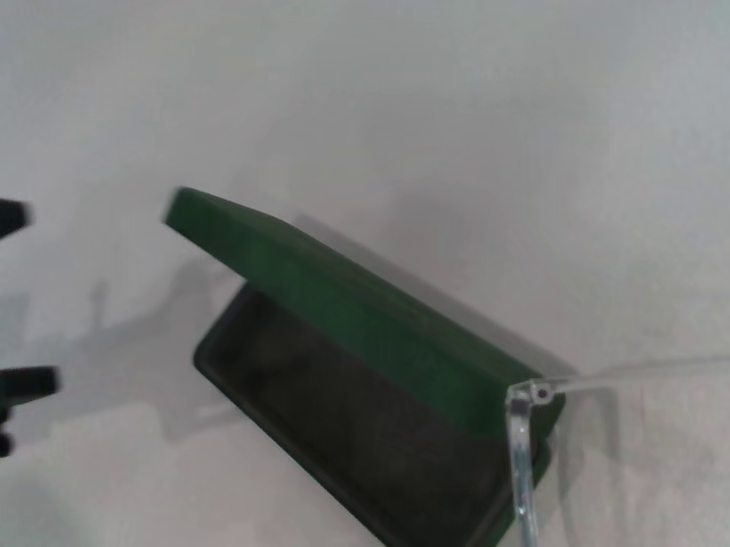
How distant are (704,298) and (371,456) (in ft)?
0.44

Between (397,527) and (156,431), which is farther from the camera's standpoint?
(156,431)

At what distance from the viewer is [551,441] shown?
0.812ft

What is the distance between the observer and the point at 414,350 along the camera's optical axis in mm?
197

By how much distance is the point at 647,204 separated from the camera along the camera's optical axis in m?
0.26

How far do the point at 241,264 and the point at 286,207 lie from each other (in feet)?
0.36

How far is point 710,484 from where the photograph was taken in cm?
22.1

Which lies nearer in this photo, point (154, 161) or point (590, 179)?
point (590, 179)

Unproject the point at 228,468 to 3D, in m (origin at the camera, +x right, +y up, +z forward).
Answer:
(-0.064, -0.086, 0.310)

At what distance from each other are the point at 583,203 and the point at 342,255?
108 millimetres

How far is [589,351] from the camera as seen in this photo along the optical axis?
25.1cm

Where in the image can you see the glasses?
[527, 457]

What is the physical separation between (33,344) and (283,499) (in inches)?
7.99

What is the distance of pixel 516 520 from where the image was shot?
0.800 feet

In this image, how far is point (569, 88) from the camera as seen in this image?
0.966 feet

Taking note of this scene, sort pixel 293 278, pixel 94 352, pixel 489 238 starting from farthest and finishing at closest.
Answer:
1. pixel 94 352
2. pixel 489 238
3. pixel 293 278

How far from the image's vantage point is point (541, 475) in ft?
0.80

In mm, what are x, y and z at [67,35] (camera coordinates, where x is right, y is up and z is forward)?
(-228, 180, 521)
